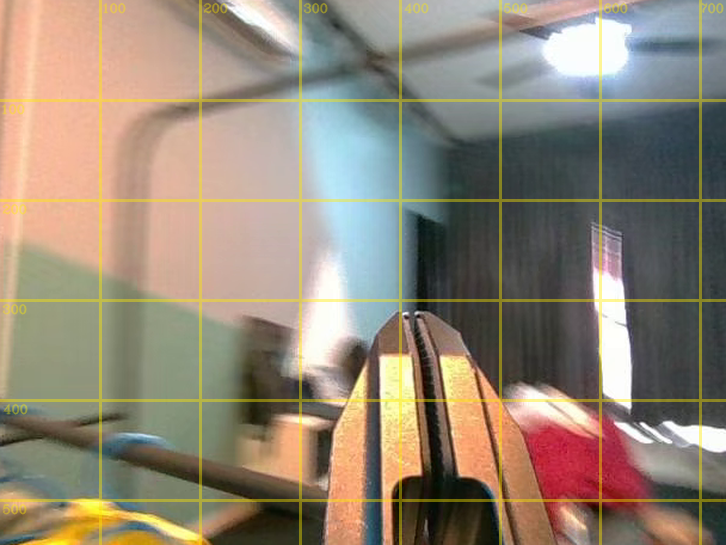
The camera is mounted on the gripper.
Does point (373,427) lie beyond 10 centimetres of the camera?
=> nope
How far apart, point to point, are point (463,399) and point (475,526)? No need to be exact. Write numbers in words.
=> two centimetres
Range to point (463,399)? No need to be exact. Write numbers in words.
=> eight centimetres
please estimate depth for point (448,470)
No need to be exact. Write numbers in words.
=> seven centimetres
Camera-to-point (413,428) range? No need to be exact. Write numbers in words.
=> seven centimetres
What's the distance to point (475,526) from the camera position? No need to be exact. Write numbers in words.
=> seven centimetres
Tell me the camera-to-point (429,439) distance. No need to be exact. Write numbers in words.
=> seven centimetres
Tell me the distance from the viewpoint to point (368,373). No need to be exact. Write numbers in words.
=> eight centimetres
